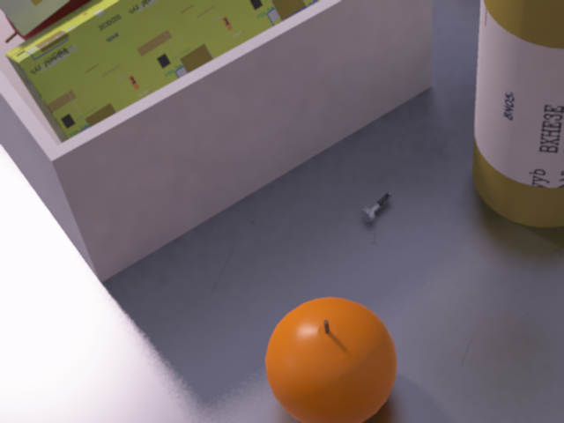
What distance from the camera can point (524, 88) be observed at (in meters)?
0.634

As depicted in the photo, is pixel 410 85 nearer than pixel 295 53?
No

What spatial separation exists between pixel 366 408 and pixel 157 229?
0.613 ft

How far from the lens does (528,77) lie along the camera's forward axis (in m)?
0.626

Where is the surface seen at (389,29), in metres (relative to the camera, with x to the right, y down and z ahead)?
(0.066, -0.113, 0.734)

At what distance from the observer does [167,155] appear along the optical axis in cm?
69.0

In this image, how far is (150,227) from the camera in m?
0.725

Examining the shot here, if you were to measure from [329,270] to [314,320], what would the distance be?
0.326 ft

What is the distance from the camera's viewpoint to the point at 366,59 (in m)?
0.740

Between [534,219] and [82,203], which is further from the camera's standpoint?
[534,219]

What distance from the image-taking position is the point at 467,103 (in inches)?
31.13

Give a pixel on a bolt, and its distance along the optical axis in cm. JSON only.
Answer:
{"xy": [370, 211], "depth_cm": 73.4}

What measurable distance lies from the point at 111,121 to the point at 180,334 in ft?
0.454

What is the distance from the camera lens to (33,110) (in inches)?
32.32

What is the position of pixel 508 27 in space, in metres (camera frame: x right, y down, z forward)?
(0.117, -0.095, 0.610)

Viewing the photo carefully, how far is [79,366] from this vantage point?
0.698 m

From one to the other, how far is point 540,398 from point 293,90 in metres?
0.232

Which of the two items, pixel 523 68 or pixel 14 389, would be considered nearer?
pixel 523 68
